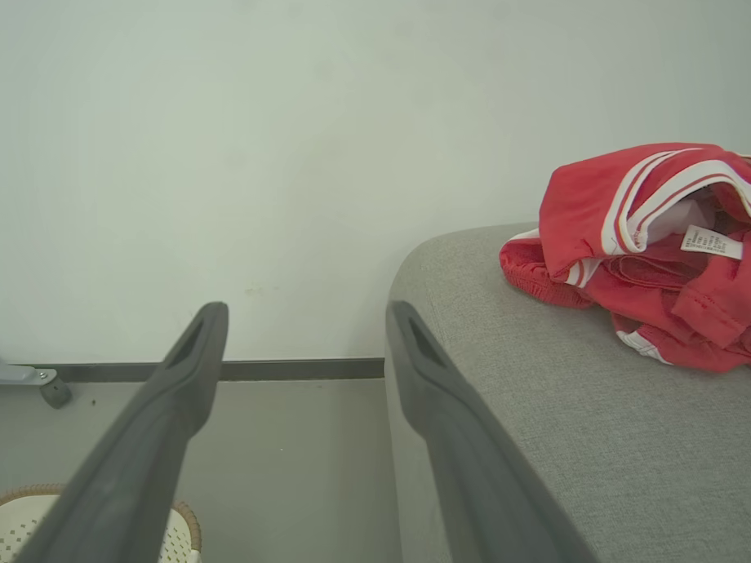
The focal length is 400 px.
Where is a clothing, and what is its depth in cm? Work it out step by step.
Location: (689, 264)
Opposite edges: (664, 362), (748, 156)
Size in pixels = √((748 - 664)² + (362 - 156)²) = 222 px
True size ≈ 14.1 cm
Depth = focal length · true size / size in pixels = 400 · 14.1 / 222 = 25.4 cm
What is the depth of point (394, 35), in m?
0.487
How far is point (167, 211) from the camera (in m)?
0.641
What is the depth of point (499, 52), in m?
0.484
